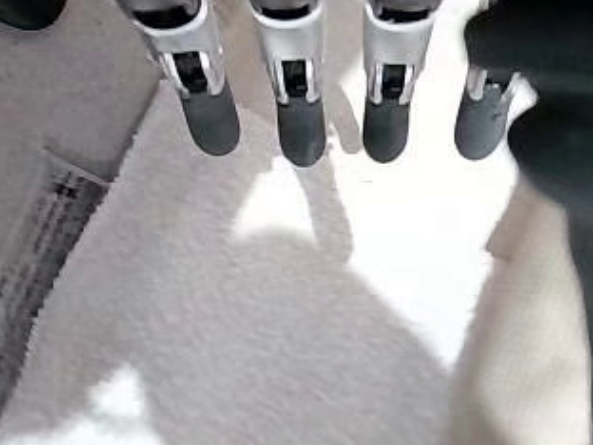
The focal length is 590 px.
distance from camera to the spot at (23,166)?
0.580 metres.
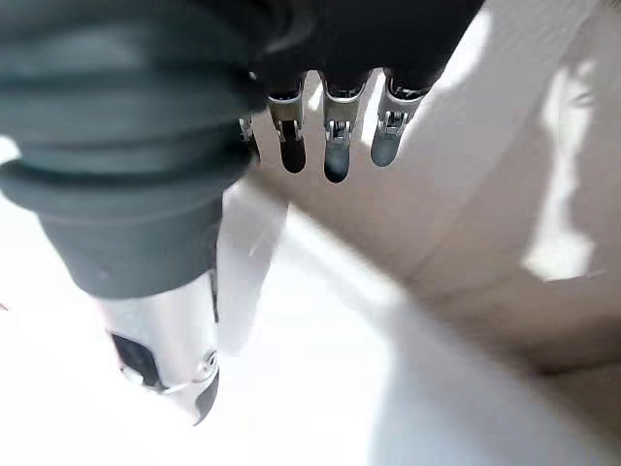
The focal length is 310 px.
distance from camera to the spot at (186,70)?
0.068 metres.
